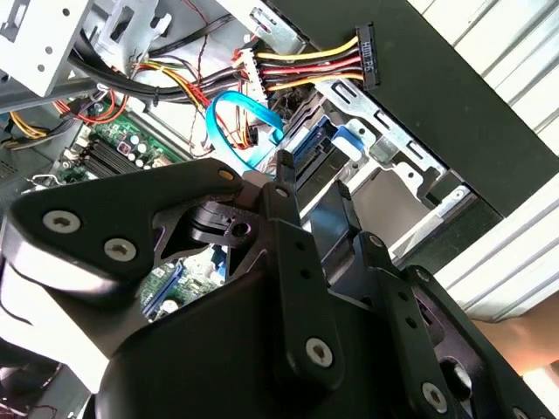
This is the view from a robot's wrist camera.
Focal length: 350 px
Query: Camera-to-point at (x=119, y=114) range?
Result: Roughly 12.5 in
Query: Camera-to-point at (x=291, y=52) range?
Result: Roughly 6.0 in
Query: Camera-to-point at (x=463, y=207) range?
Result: Roughly 6.9 in
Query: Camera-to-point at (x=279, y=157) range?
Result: Roughly 5.9 in
